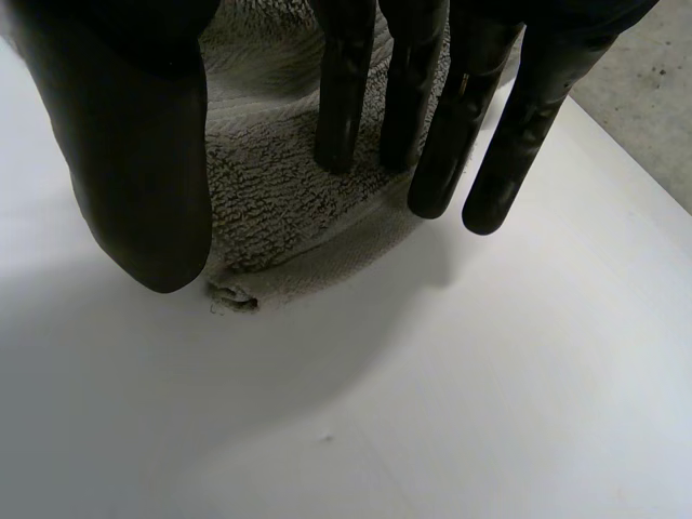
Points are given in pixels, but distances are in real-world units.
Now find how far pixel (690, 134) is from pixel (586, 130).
4.6 inches
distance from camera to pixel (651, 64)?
18.7 inches
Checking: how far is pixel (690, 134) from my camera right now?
18.4 inches
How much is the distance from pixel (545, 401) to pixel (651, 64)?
19.5 inches
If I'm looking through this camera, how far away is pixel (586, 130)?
18.3 inches
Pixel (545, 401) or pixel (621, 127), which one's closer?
Pixel (545, 401)
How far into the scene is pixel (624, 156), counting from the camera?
19.0 inches
